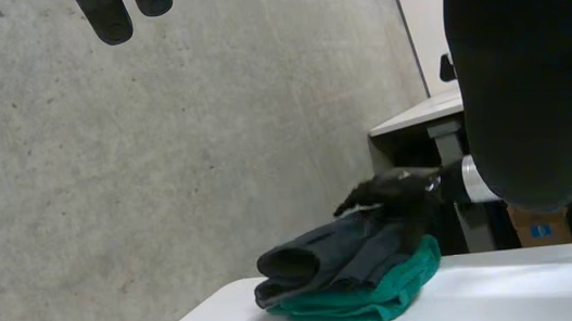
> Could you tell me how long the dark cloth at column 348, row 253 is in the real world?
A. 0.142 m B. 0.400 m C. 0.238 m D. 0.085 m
C.
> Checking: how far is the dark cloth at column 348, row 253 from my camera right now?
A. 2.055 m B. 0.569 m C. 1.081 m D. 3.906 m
B.
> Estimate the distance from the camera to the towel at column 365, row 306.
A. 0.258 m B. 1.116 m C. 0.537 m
C.
